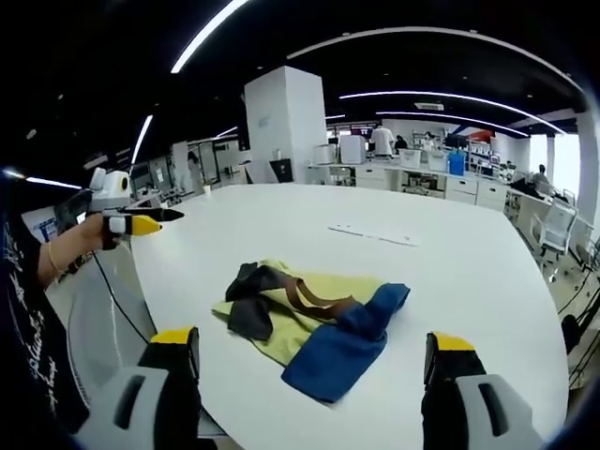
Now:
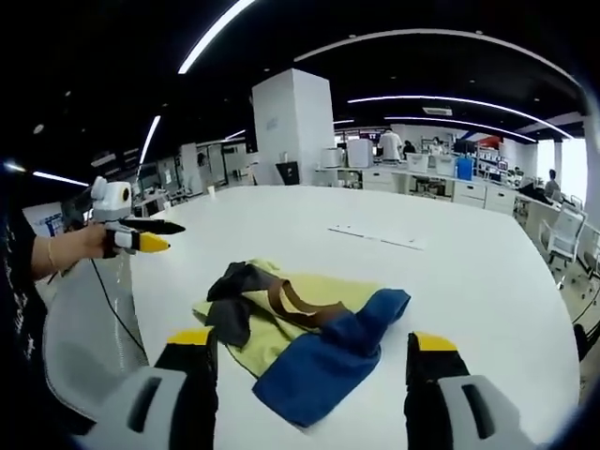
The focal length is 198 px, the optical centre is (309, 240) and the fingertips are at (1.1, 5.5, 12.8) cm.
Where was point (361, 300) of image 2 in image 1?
[368, 293]
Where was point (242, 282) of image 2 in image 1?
[259, 282]
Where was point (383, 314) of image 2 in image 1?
[388, 305]
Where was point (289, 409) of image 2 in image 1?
[316, 390]
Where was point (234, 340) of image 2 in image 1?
[259, 335]
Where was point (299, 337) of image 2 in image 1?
[318, 328]
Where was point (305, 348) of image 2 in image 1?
[324, 337]
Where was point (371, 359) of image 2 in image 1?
[379, 342]
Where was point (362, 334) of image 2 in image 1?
[370, 322]
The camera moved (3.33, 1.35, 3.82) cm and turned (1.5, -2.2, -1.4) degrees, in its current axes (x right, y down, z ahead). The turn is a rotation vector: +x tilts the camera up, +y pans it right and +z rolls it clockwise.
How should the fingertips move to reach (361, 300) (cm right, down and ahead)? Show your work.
In image 1: (368, 293)
Lens distortion: too large to triangulate
Depth by eye ~ 26.7 cm
Right of the camera ~ 7.4 cm
Down from the camera ~ 8.5 cm
From the fingertips = (right, down, depth) - fingertips = (7.4, 8.5, 26.7) - (1.1, 5.5, 12.8) = (6.3, 3.0, 13.9) cm
Is that point where the fingertips would close? no
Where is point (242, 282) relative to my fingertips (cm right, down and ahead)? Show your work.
In image 1: (259, 282)
Lens distortion: too large to triangulate
Depth by eye ~ 31.6 cm
Right of the camera ~ -11.4 cm
Down from the camera ~ 7.1 cm
From the fingertips = (right, down, depth) - fingertips = (-11.4, 7.1, 31.6) - (1.1, 5.5, 12.8) = (-12.5, 1.6, 18.8) cm
Is that point where the fingertips would close? no
